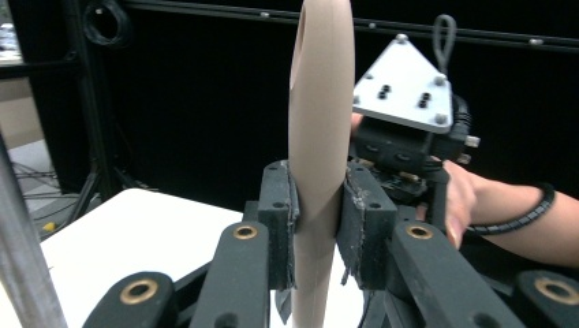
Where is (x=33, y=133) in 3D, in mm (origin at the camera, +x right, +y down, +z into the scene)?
(-1277, -151, 1471)

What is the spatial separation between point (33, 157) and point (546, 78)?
7.665 feet

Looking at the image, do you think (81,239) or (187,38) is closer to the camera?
(81,239)

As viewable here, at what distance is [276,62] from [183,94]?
0.440 m

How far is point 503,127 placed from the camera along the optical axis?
1043 millimetres

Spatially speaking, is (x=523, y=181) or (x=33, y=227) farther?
(x=523, y=181)

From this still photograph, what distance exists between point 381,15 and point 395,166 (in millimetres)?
982

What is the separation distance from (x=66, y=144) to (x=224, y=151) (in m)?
0.728

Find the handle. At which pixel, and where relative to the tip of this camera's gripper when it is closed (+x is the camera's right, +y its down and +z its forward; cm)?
(320, 137), offset (-0.1, -1.4, -2.6)

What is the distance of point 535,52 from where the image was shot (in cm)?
93.4

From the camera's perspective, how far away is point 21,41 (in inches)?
41.38

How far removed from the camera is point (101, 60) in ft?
4.059

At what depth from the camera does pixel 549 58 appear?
3.062 ft

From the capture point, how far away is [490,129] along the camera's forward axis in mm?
1052

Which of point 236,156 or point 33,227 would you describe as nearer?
point 33,227

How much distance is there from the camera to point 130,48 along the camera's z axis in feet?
4.028

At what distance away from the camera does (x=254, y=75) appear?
116.7cm

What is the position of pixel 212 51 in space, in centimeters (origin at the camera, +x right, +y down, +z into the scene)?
(-29.8, -44.3, 116.6)
